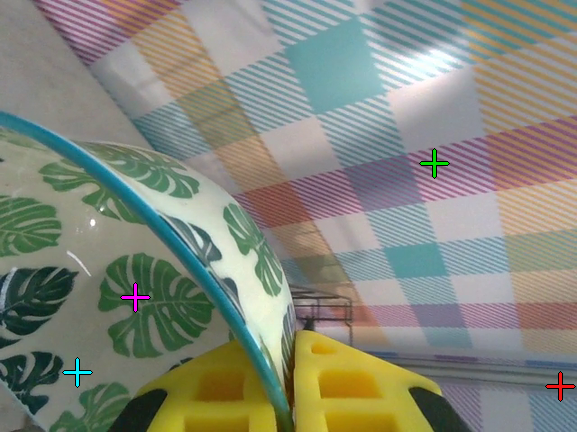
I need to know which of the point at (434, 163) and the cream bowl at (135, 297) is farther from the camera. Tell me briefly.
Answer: The point at (434, 163), it's more distant.
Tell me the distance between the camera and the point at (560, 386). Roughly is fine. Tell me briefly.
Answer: The point at (560, 386) sits about 27 inches away.
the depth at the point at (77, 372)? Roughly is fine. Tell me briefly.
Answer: Roughly 5 inches.
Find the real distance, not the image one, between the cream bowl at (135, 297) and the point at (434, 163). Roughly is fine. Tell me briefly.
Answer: Best guess: 16 inches.
